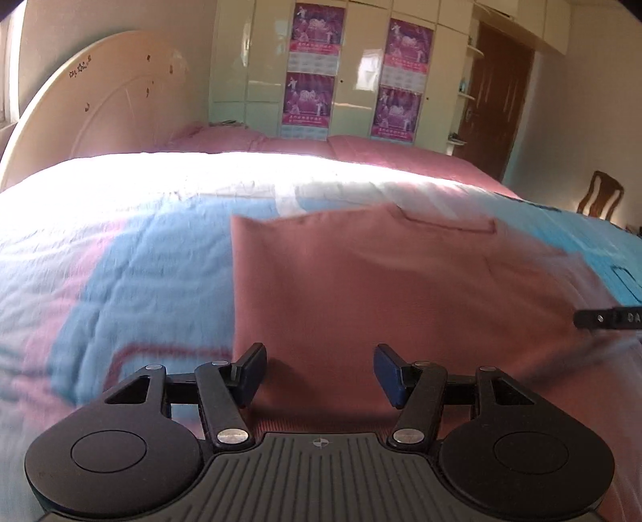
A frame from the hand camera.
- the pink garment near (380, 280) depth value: 0.20 m.
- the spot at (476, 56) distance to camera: 2.16 m.
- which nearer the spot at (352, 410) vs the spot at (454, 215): The spot at (352, 410).
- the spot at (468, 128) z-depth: 2.76 m.
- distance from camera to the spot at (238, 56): 1.76 m.
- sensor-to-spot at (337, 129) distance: 2.26 m.
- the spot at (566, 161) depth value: 2.20 m.
